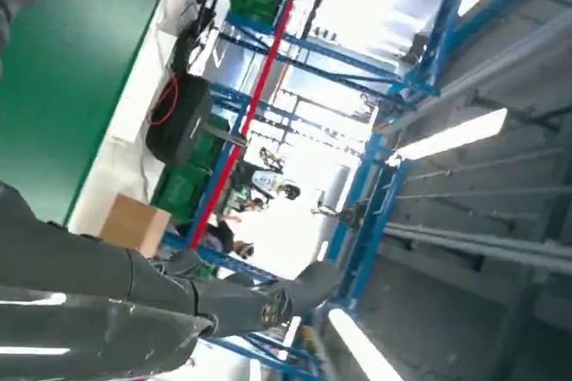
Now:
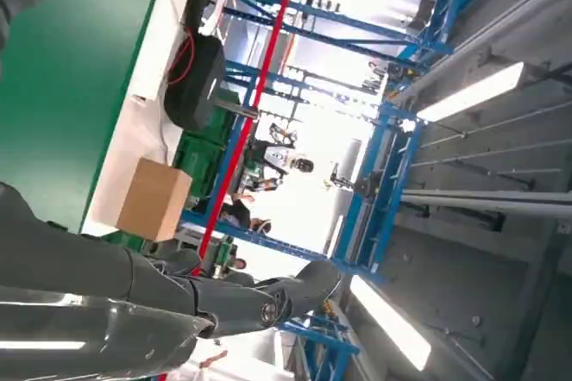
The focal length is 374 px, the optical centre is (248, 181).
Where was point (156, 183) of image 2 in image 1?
[132, 219]
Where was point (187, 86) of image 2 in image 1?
[170, 125]
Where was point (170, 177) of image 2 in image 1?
[146, 216]
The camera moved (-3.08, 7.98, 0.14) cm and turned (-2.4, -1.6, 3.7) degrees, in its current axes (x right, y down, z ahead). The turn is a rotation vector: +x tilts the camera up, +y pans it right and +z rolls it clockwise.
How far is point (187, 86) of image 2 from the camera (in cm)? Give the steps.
Same point in image 1: (170, 125)
Lens distortion: small
With the camera's turn undone = (170, 125) rotated by (2.4, 1.6, -3.7) degrees = (176, 114)
Shift in y = 114 - 86 = 28 px
Pixels from centre = 114 - 181 = -67 px
Depth = (focal length * move down - pixels from centre * move ahead) / shift = (374 * 7.98 - (-67) * 0.14) / 28 = (2984.52 - (-9.38)) / 28 = 2993.9 / 28 = 106.9 cm
